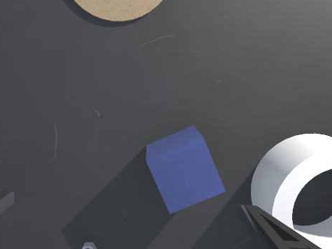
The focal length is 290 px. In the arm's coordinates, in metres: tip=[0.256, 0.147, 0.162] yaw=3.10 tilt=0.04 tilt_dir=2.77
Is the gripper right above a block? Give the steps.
Block: at (183, 169)
Where the gripper would land: (139, 124)
Offset right in the image ≈ 0.036 m
Offset up in the image ≈ -0.025 m
Image right, in the arm's axes = (cos(yaw), sin(yaw)) = (cos(3.10), sin(3.10)) = (-0.999, 0.042)
Image up, in the arm's axes = (-sin(yaw), cos(yaw)) = (-0.042, -0.999)
Move = offset right * image right + offset up * image up = 0.036 * (-0.999, 0.042) + (-0.025) * (-0.042, -0.999) = (-0.035, 0.026) m
Target = tip + move = (0.256, 0.147) + (-0.035, 0.026) = (0.221, 0.173) m
Distance to move = sqrt((-0.035)^2 + 0.026^2) = 0.044 m
Lined up (within 0.02 m)? 0.044 >= 0.02, so no
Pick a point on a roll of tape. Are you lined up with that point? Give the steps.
Roll of tape: at (288, 179)
Where the gripper would land: (139, 124)
Offset right in the image ≈ 0.118 m
Offset up in the image ≈ -0.029 m
Image right, in the arm's axes = (cos(yaw), sin(yaw)) = (cos(3.10), sin(3.10)) = (-0.999, 0.042)
Image up, in the arm's axes = (-sin(yaw), cos(yaw)) = (-0.042, -0.999)
Move = offset right * image right + offset up * image up = 0.118 * (-0.999, 0.042) + (-0.029) * (-0.042, -0.999) = (-0.117, 0.034) m
Target = tip + move = (0.256, 0.147) + (-0.117, 0.034) = (0.139, 0.181) m
Distance to move = sqrt((-0.117)^2 + 0.034^2) = 0.122 m
Lined up (within 0.02 m)? 0.122 >= 0.02, so no
